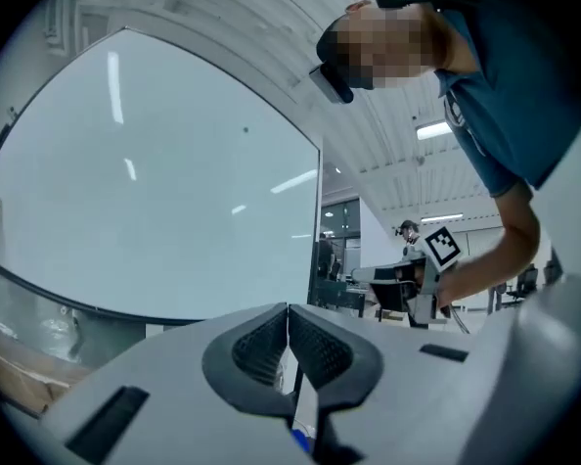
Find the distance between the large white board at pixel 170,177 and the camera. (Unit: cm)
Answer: 29.1
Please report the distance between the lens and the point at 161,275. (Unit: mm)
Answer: 265
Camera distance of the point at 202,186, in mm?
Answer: 352
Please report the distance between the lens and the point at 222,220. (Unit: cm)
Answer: 38.8
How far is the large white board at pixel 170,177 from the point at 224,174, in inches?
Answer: 6.0
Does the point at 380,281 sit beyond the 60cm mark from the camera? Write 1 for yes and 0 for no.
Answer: 0
